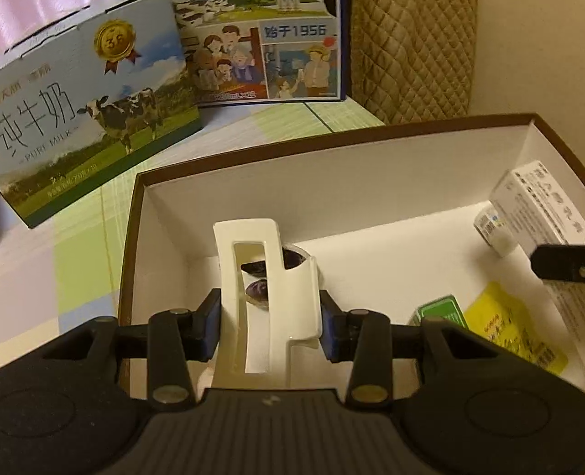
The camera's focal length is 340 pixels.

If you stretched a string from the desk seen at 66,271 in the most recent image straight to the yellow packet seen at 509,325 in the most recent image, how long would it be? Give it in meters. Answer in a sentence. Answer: The desk seen at 66,271 in the most recent image and the yellow packet seen at 509,325 in the most recent image are 0.426 m apart.
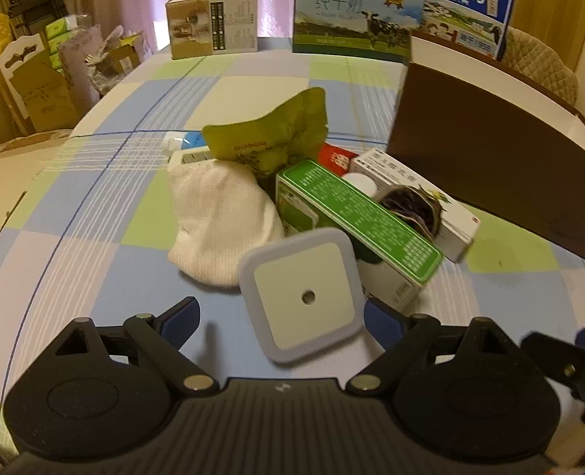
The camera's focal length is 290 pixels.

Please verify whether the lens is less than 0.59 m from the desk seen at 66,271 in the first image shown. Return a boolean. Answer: True
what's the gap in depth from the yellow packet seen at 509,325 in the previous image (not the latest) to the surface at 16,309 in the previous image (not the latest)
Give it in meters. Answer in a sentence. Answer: Along the optical axis, the surface at 16,309 in the previous image (not the latest) is offset behind the yellow packet seen at 509,325 in the previous image (not the latest) by 0.049 m.
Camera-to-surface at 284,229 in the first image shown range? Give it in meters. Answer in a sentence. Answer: The depth at the surface at 284,229 in the first image shown is 0.294 m.
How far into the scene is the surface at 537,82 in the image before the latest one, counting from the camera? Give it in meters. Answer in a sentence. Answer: The camera sees the surface at 537,82 in the image before the latest one at a depth of 0.553 m.
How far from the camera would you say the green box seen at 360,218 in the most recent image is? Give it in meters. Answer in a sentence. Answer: The range from the camera to the green box seen at 360,218 in the most recent image is 0.162 m.
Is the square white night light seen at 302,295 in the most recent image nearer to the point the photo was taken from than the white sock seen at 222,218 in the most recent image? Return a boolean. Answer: True
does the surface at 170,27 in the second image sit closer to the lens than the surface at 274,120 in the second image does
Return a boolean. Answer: False
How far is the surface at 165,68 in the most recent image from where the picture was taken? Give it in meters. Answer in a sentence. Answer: Measured from the camera, the surface at 165,68 in the most recent image is 0.442 m away.
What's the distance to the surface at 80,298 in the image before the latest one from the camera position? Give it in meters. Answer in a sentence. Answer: Along the camera's viewing axis, the surface at 80,298 in the image before the latest one is 0.290 m out.
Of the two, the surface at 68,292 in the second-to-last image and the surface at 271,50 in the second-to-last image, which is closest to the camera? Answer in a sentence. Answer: In the comparison between the surface at 68,292 in the second-to-last image and the surface at 271,50 in the second-to-last image, the closer to the camera is the surface at 68,292 in the second-to-last image.
